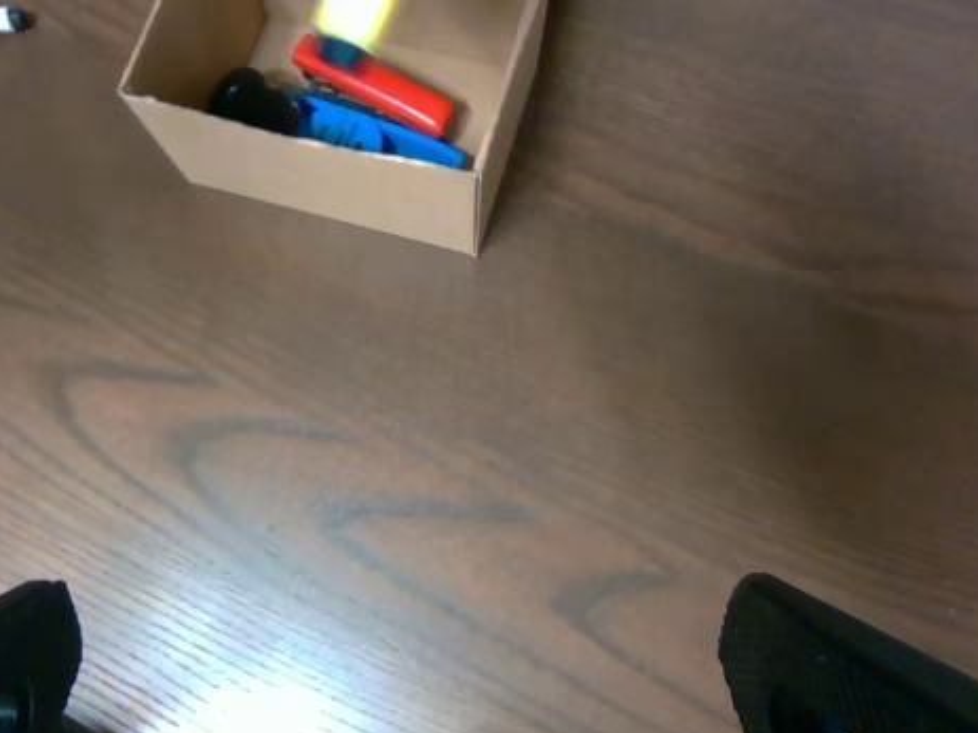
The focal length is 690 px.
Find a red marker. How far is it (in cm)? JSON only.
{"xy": [336, 62], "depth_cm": 40.1}
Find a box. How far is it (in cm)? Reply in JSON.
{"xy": [463, 43], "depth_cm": 43.8}
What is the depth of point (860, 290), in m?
0.385
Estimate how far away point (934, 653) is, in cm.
34.1
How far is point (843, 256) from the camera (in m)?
0.390
